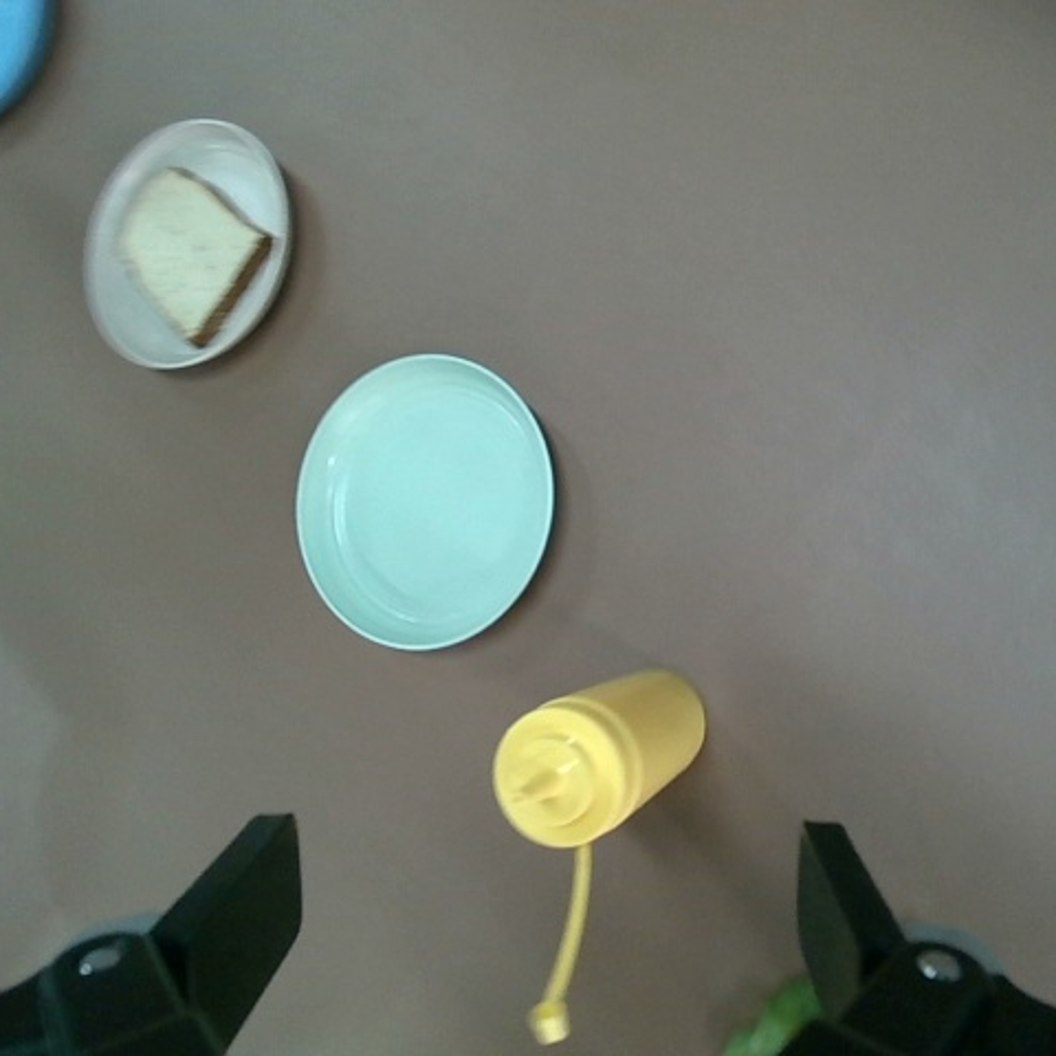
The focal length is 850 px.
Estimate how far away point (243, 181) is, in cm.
66.2
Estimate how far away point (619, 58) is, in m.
0.568
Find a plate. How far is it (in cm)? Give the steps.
Position in the image: (423, 504)
Opposite edges: (425, 355), (425, 647)
Apparent span = 647 - 355 = 292 px
Physical span ≈ 19.7 cm
Depth = focal length * physical span / apparent span = 850 * 19.7 / 292 = 57.3 cm
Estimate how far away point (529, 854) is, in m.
0.549
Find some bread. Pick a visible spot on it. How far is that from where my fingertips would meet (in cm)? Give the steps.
Where the fingertips would meet: pixel (556, 841), depth ≈ 16.4 cm
Bread: pixel (194, 254), depth ≈ 66.7 cm
Forward = object depth - fingertip depth = 66.7 - 16.4 = 50.3 cm
Right of the fingertips ≈ -31.9 cm
Down from the fingertips ≈ -27.9 cm
Total distance = sqrt(forward^2 + right^2 + down^2) = sqrt(50.3^2 + (-31.9)^2 + (-27.9)^2) = 65.8 cm
